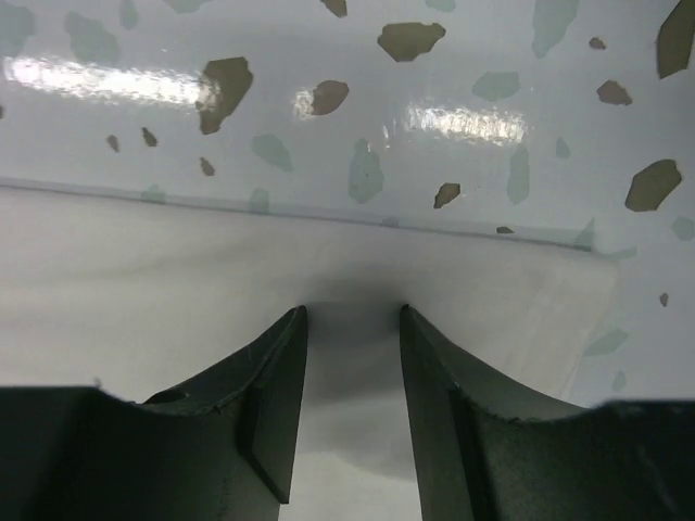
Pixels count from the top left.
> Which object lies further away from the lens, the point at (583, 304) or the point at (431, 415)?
the point at (583, 304)
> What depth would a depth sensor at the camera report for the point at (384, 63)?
5.0 inches
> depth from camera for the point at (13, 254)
5.8 inches
